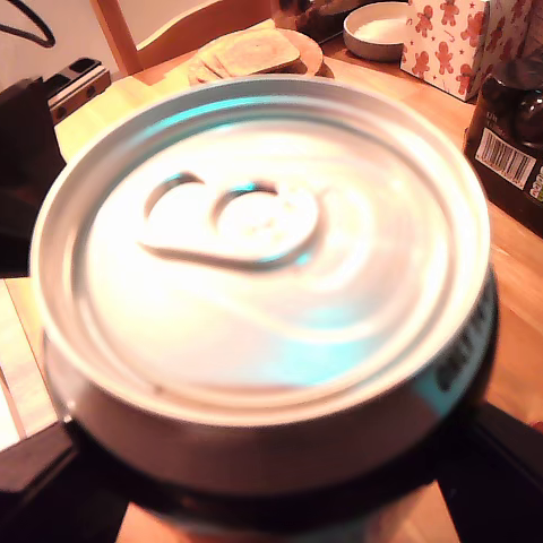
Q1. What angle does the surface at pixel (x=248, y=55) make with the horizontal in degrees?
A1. About 2°.

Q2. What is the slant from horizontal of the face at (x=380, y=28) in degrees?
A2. About 4°.

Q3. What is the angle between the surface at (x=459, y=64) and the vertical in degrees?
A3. About 1°.

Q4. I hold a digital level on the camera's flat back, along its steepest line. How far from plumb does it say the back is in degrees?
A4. About 50°.

